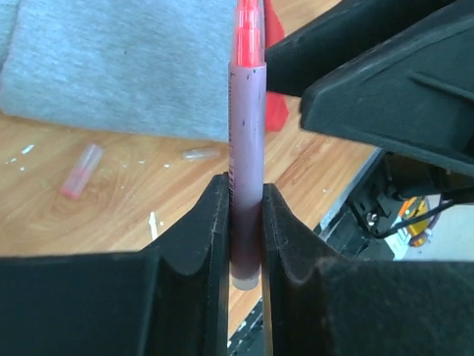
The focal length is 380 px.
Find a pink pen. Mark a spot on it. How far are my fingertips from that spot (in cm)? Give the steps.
Where the fingertips would meet: pixel (246, 187), depth ≈ 14.9 cm
Pink pen: pixel (248, 68), depth ≈ 10.4 cm
Ahead = object depth - fingertip depth = 10.4 - 14.9 = -4.5 cm
Right of the fingertips ≈ 0.1 cm
Down from the fingertips ≈ -3.8 cm
Straight-line distance = sqrt(ahead^2 + right^2 + down^2) = sqrt((-4.5)^2 + 0.1^2 + (-3.8)^2) = 5.9 cm
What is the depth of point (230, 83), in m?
0.108
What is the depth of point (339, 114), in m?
0.105
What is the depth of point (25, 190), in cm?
24.6
